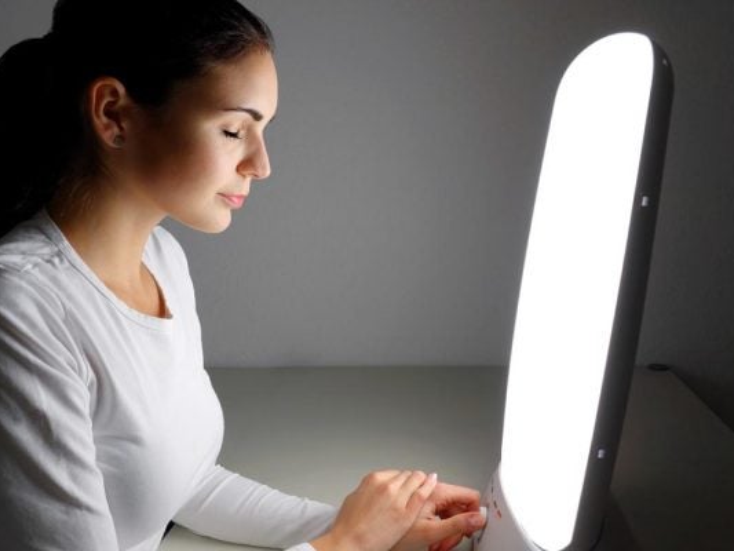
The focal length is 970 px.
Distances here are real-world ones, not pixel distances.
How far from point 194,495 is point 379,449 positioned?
0.89 ft

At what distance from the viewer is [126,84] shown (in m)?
0.77

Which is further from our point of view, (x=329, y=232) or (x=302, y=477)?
(x=329, y=232)

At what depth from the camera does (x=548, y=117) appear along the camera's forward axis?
136cm

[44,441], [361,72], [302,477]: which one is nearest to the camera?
[44,441]

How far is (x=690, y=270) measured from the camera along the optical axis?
1441 mm

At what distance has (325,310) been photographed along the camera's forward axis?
145 centimetres

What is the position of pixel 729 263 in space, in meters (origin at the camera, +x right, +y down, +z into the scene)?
(0.54, -0.02, 1.44)

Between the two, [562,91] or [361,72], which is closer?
[562,91]

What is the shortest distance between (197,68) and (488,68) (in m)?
0.65

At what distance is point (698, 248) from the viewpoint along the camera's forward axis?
56.3 inches

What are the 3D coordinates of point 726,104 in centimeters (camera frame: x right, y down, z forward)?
(51, -24, 136)

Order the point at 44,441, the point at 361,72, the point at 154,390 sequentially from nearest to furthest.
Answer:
the point at 44,441, the point at 154,390, the point at 361,72

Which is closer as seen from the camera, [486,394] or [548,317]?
[548,317]

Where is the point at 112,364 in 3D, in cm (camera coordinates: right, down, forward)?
(-21, 7, 79)

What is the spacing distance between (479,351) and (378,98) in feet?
1.36

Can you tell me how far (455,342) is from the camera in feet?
4.82

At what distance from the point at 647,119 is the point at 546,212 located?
189 mm

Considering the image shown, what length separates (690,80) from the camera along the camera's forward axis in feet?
4.43

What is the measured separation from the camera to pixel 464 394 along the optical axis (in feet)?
4.50

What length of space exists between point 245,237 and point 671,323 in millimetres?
652

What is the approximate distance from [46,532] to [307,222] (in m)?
0.75

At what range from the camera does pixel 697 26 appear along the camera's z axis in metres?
1.33
